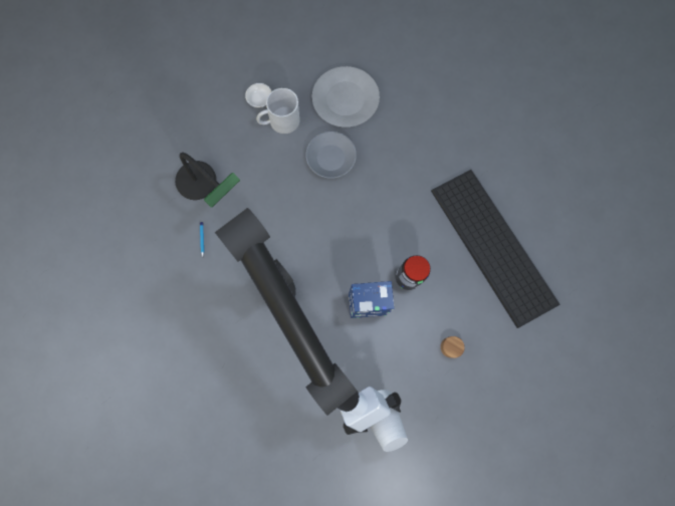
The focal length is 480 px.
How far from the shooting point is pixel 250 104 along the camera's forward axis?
1.390 meters

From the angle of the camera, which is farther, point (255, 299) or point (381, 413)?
point (255, 299)

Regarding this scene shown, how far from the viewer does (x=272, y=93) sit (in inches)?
52.05

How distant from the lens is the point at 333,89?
1.427 metres

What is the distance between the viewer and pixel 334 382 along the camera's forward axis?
881mm

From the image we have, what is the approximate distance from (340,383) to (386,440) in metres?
0.260

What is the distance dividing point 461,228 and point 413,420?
521 mm

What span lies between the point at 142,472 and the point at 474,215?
1.095 meters

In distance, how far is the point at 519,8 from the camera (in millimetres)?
1511

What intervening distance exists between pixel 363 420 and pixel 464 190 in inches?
27.61

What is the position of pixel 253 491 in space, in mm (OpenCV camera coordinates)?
(-208, 589, 1176)

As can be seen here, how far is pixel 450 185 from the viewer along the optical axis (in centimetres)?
135.5

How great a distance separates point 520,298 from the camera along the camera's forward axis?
4.235 feet

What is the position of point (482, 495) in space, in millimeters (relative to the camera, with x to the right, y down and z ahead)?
(353, 591, 1192)

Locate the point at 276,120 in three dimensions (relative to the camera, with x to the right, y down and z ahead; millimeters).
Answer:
(-170, -368, 1328)

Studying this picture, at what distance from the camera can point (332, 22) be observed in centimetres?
148.4

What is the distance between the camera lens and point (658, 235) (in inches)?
53.38

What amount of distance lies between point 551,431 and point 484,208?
23.40 inches

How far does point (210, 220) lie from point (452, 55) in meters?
0.876
